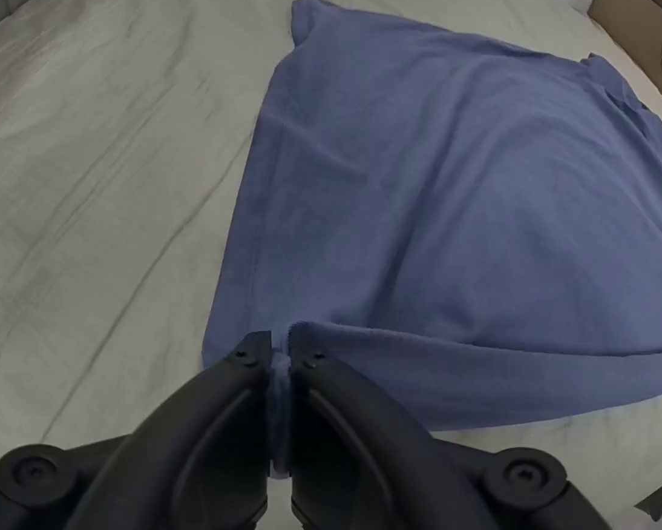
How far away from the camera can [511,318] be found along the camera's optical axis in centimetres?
20.5

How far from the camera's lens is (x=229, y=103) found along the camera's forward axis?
244mm

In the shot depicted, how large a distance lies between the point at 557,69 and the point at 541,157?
0.764ft

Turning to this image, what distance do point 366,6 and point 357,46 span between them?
0.148 metres

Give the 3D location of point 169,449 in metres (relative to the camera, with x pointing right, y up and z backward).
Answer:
(-0.030, -0.038, -0.059)

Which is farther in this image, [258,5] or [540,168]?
[258,5]

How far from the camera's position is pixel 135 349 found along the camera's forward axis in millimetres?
157

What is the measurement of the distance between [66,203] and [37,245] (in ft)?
0.116

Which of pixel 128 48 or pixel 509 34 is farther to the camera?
pixel 509 34

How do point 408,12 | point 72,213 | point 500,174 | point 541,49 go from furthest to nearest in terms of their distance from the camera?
point 541,49 → point 408,12 → point 500,174 → point 72,213

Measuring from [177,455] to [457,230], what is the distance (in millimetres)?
217

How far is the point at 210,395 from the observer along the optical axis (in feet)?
0.254

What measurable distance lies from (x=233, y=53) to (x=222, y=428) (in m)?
0.326

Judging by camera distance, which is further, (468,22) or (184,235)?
(468,22)

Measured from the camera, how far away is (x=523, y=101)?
305 millimetres

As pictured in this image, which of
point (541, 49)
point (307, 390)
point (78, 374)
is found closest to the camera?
point (307, 390)

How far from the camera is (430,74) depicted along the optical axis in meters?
0.295

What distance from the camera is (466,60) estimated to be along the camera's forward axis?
32.5 centimetres

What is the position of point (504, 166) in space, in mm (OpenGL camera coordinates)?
(147, 74, -259)

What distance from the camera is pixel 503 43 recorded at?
0.362 meters

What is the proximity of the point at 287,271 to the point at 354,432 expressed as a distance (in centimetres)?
12.7

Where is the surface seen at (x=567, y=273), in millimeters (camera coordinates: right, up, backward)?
(179, -16, -226)

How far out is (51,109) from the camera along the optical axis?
21.2 centimetres
